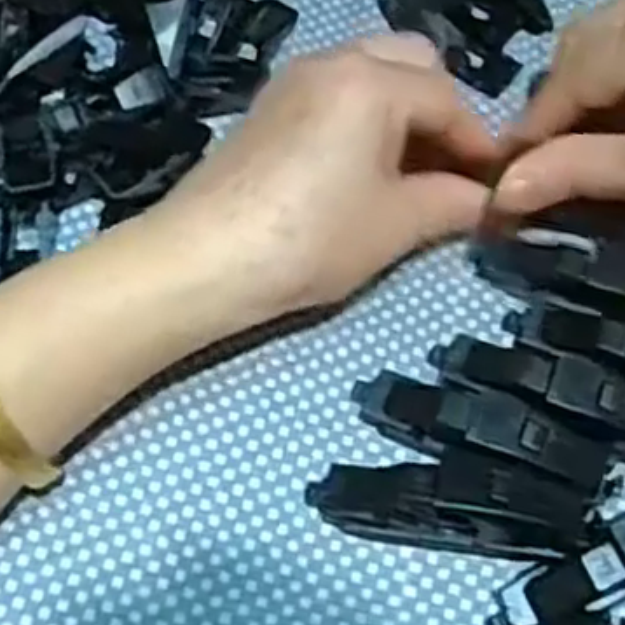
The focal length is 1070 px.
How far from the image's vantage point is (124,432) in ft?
1.095

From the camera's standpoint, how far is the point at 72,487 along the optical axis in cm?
32.8

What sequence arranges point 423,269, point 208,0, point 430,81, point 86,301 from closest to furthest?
point 86,301 → point 430,81 → point 423,269 → point 208,0

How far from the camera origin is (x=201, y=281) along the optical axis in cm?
29.5

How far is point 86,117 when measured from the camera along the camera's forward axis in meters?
0.370

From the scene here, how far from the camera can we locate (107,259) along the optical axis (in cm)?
29.5

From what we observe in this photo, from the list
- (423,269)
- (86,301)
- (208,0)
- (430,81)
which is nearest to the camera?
(86,301)

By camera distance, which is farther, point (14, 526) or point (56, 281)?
point (14, 526)

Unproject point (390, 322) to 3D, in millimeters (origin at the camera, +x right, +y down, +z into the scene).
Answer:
(25, 3, 346)

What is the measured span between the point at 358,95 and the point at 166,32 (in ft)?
0.320

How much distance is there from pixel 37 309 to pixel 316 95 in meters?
0.094

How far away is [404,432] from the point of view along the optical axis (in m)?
0.330

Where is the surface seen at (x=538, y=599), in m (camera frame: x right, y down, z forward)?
(0.061, 0.076, 0.292)

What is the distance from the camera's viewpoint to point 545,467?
0.307 meters

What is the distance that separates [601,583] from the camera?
0.956ft

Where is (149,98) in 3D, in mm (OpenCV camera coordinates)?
(-57, -75, 375)

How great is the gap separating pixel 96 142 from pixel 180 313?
0.329 ft

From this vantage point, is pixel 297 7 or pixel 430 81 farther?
pixel 297 7

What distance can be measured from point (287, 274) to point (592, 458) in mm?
104

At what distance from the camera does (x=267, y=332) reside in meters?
0.348

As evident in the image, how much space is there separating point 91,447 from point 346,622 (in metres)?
0.090

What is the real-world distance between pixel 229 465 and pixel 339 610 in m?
0.052

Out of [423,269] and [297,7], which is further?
[297,7]
